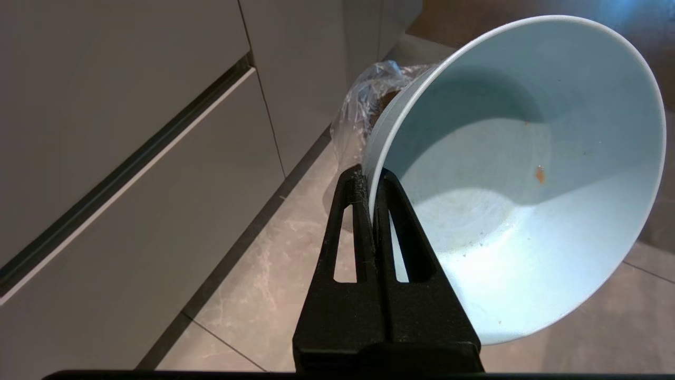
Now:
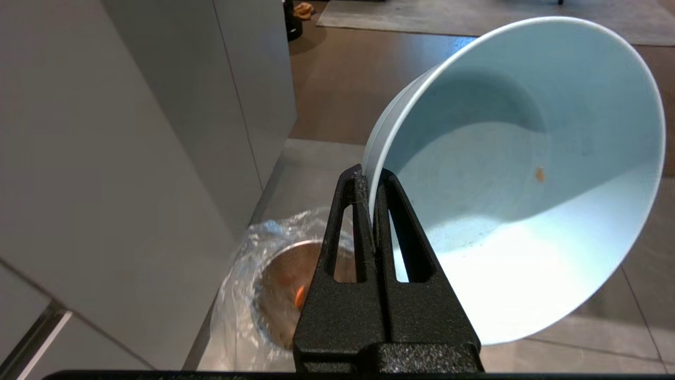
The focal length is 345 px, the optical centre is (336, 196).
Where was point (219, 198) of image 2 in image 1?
[348, 49]
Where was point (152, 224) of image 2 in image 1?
[307, 37]
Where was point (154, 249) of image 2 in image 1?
[303, 59]
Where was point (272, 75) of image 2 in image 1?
out of view
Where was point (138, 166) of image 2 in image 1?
out of view
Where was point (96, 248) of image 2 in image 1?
[278, 31]
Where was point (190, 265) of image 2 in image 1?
[317, 91]
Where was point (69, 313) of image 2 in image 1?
[256, 70]
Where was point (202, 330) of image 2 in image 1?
[305, 161]
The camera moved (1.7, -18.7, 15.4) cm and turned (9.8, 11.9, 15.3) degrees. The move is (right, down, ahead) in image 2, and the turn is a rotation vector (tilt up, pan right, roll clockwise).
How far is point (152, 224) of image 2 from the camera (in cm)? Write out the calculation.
Same point in image 1: (307, 37)
Lens distortion: small
Without the rotation = (307, 37) rotated by (-9.8, -11.9, -15.3) degrees = (204, 120)
Shift in y = 120 - 224 = -104 px
Pixels from centre = 120 - 196 = -76 px
Depth = (focal length · move down - pixels from centre · move ahead) / shift = (345 · (-18.7) - (-76) · 15.4) / (-104) = (-6451.5 - (-1170.4)) / (-104) = -5281.1 / (-104) = 50.8 cm
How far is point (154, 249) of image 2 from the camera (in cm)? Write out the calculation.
Same point in image 1: (303, 59)
Lens distortion: small
Without the rotation = (303, 59) rotated by (-9.8, -11.9, -15.3) degrees = (204, 141)
Shift in y = 141 - 249 = -108 px
Pixels from centre = 141 - 196 = -55 px
Depth = (focal length · move down - pixels from centre · move ahead) / shift = (345 · (-18.7) - (-55) · 15.4) / (-108) = (-6451.5 - (-847)) / (-108) = -5604.5 / (-108) = 51.9 cm
